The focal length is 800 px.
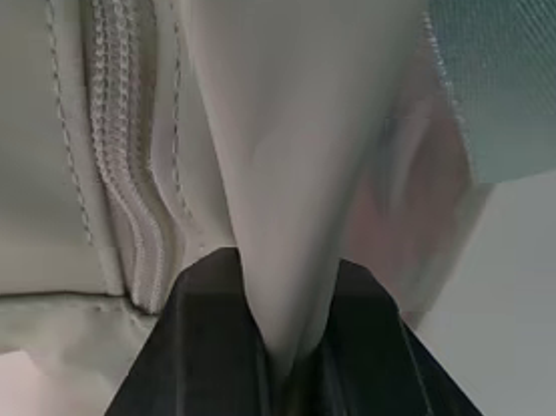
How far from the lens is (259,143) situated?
0.07 metres

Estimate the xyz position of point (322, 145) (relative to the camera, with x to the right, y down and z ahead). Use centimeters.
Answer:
(0.4, -0.5, 6.9)

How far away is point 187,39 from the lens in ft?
0.23

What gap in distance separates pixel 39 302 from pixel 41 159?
0.03 meters

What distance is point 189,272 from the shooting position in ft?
0.26

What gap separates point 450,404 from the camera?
0.07 m

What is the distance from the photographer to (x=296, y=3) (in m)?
0.07

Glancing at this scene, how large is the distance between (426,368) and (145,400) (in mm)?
25

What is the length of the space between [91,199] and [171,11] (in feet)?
0.12

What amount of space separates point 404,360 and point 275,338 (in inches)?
0.45

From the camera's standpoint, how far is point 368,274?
3.15 inches

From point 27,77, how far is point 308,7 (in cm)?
4.3

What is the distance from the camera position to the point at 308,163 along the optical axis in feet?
0.23

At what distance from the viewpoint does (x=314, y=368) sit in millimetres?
72

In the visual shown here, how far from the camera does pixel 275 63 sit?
0.07m

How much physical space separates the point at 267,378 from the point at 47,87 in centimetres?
4.8

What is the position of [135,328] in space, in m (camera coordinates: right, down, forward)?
(-0.023, 0.019, 0.126)

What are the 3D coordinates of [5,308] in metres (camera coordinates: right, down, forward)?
(-0.046, 0.017, 0.129)
